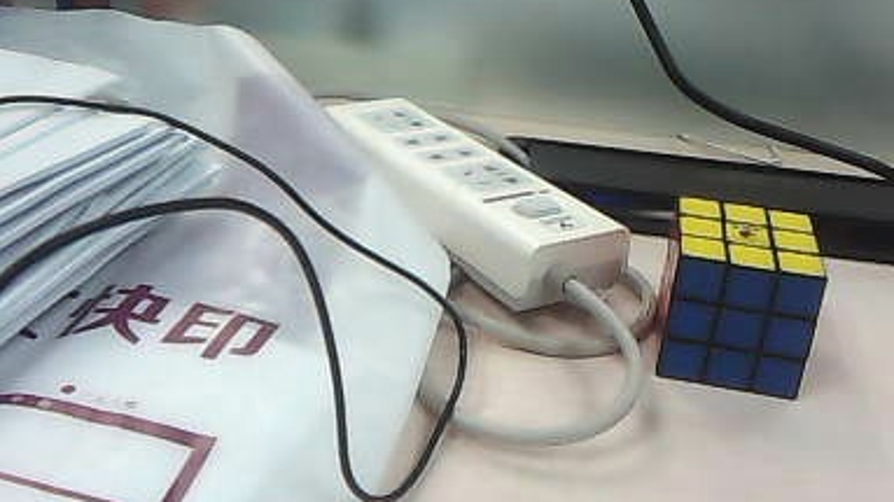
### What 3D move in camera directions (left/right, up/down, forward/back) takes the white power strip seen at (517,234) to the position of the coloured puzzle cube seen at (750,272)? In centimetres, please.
Right 8.9 cm, down 1.3 cm, back 3.8 cm.

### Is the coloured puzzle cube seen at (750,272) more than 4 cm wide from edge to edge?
Yes.

